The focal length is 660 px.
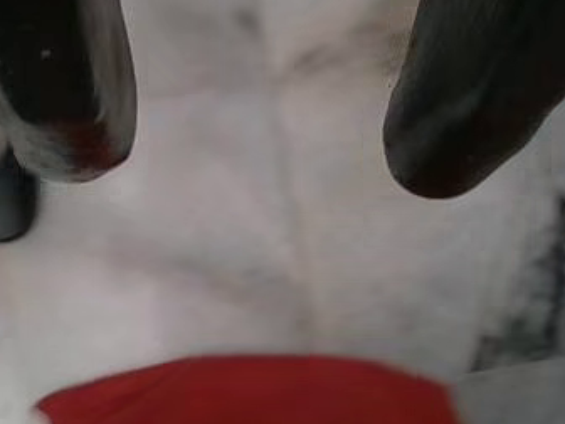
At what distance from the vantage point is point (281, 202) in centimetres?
64.4

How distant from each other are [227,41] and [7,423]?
1.345 feet

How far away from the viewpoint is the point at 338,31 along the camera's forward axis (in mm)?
677

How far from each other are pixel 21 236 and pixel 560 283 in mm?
537

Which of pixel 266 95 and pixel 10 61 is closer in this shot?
pixel 10 61

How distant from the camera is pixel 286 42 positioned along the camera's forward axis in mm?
663

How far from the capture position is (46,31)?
5.8 cm

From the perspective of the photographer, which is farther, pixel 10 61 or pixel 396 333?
pixel 396 333

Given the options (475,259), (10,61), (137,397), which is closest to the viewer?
(10,61)

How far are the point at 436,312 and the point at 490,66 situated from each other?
0.621 m

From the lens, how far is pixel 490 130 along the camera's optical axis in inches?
3.21

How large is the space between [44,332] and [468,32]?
57.2 cm

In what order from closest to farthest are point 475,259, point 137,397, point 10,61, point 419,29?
point 10,61, point 419,29, point 137,397, point 475,259

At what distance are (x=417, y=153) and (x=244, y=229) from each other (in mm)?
540

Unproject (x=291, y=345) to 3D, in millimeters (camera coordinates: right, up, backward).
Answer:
(7, -124, -632)

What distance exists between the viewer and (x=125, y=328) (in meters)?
0.596

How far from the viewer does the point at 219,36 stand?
2.124 ft

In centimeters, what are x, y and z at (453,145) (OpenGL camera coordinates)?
(2.2, 0.9, -8.7)

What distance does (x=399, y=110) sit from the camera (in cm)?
10.0

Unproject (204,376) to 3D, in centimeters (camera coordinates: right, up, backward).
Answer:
(-6.8, -14.1, -57.5)

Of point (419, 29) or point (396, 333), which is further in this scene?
point (396, 333)

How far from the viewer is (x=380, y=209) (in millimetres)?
666
